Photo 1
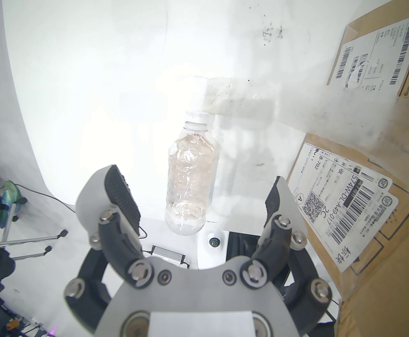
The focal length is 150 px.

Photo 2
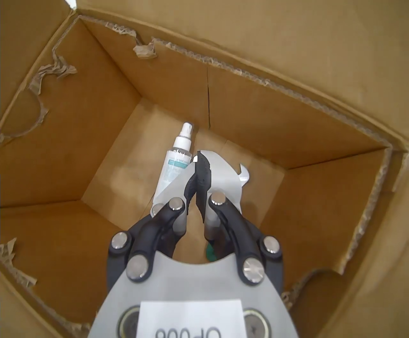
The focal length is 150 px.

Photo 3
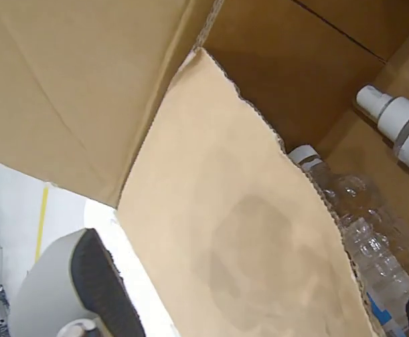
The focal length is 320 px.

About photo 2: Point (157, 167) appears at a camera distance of 10.5 inches.
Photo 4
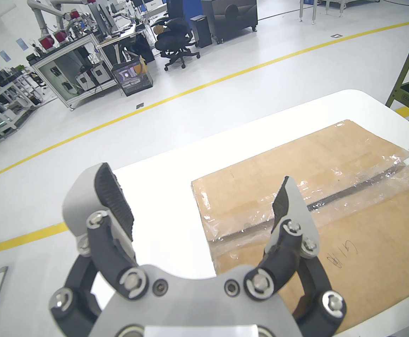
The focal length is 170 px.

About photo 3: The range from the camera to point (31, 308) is 3.6 inches.
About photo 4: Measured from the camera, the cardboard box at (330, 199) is 8.7 inches away.
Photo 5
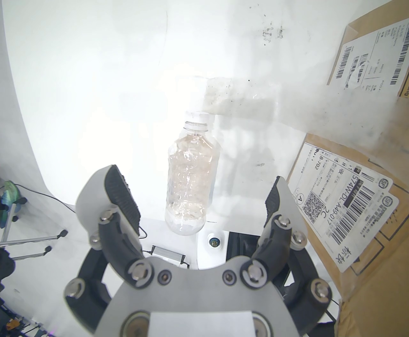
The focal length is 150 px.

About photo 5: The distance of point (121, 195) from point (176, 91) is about 6.6 inches.
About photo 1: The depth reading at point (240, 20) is 6.5 inches.
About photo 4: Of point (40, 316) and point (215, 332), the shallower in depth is point (215, 332).
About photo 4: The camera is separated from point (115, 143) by 72.6 inches.
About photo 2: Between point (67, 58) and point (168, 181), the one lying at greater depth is point (168, 181).
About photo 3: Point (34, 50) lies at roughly 6.8 inches from the camera.
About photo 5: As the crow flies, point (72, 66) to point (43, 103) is 3.5 inches.
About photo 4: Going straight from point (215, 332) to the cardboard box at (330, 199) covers 9.2 inches.
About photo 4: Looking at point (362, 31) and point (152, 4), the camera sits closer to point (362, 31).
